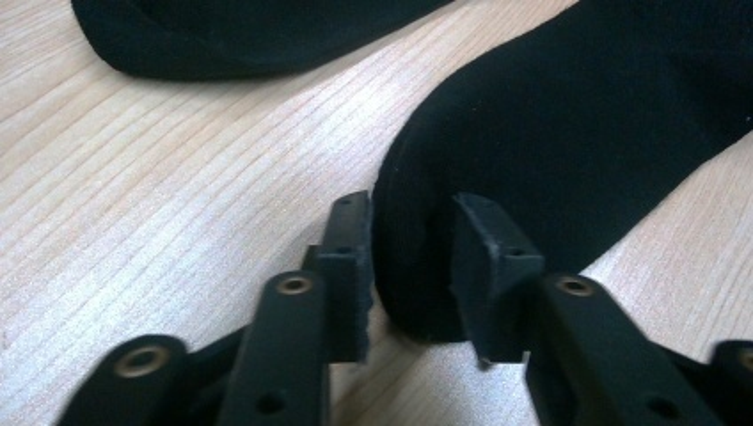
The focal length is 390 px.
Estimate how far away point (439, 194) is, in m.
0.10
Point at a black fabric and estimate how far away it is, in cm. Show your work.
Location: (569, 128)
Opposite edges: (504, 45), (617, 238)
Apparent size = √((617 - 504)² + (238 - 45)²) = 224 px
Actual size ≈ 8.2 cm
Depth = focal length × actual size / apparent size = 390 × 8.2 / 224 = 14.3 cm
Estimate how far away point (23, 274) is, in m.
0.10
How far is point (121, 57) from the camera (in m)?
0.12
